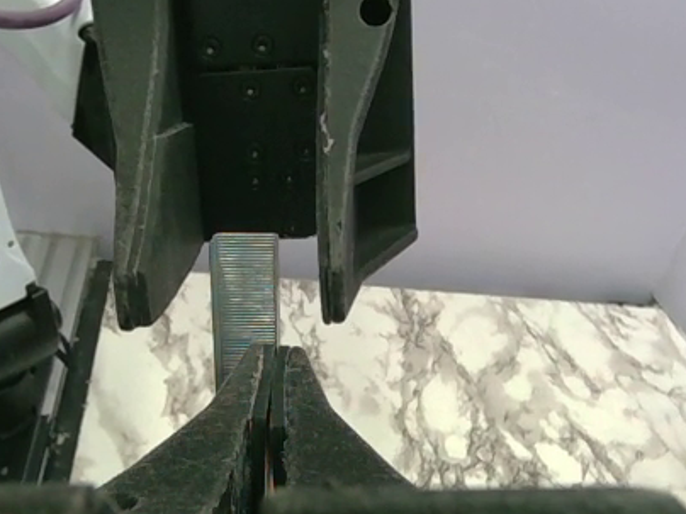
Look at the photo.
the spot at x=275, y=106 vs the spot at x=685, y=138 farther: the spot at x=685, y=138
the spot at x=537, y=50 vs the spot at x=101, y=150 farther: the spot at x=537, y=50
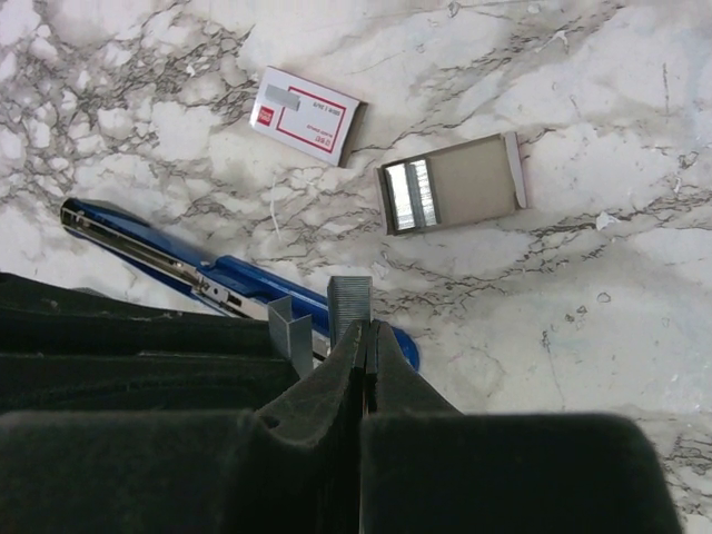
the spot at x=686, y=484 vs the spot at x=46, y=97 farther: the spot at x=46, y=97
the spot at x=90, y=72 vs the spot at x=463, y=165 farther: the spot at x=90, y=72
